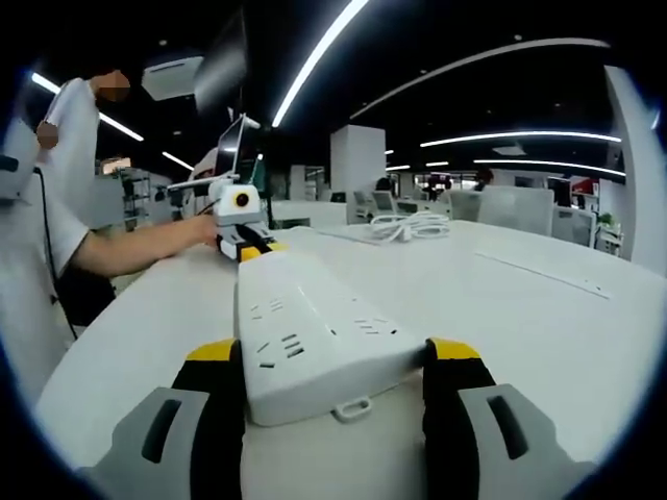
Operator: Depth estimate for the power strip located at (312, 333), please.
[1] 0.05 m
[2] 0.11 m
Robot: [2]
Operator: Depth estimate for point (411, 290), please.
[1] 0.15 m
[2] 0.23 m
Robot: [2]
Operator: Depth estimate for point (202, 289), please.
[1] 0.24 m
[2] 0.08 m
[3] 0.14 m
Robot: [1]
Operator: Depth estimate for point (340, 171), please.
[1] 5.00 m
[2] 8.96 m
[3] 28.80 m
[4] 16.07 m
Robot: [1]
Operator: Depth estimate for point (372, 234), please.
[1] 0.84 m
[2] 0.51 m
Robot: [2]
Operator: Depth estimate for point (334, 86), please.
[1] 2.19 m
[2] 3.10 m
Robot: [2]
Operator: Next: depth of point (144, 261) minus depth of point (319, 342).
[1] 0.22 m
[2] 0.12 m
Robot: [1]
